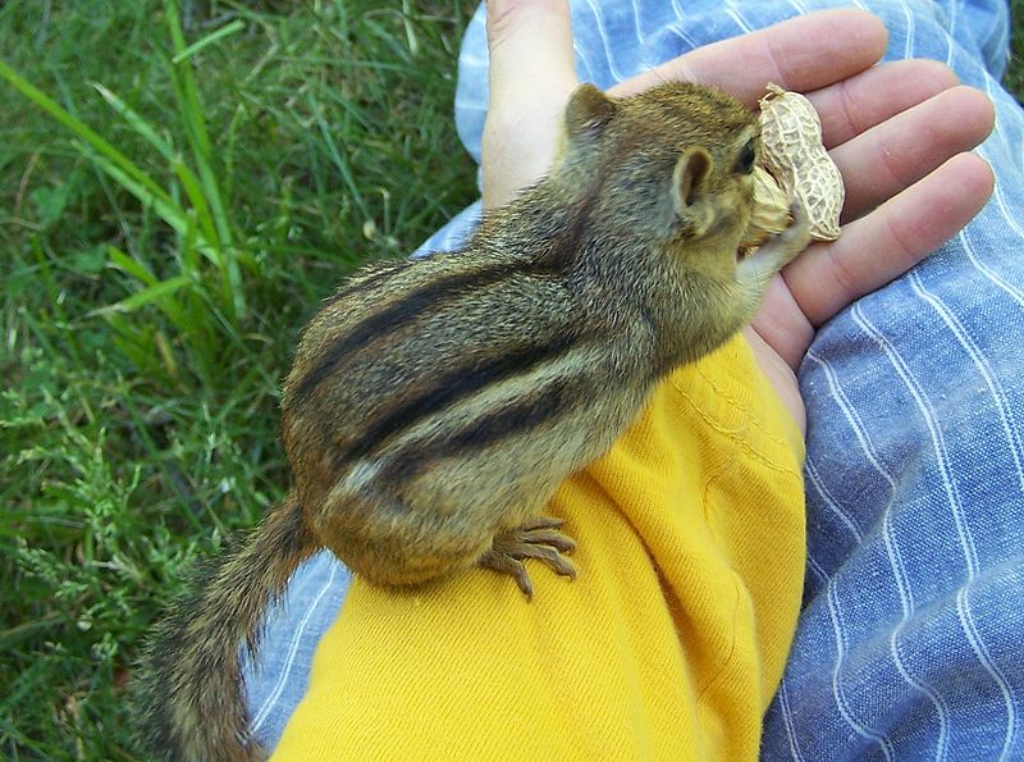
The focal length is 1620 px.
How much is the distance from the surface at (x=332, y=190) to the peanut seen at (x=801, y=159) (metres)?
about 0.151 m
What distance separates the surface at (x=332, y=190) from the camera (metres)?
about 0.460 m
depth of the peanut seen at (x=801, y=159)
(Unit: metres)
about 0.362 m
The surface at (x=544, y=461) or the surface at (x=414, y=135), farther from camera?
the surface at (x=414, y=135)
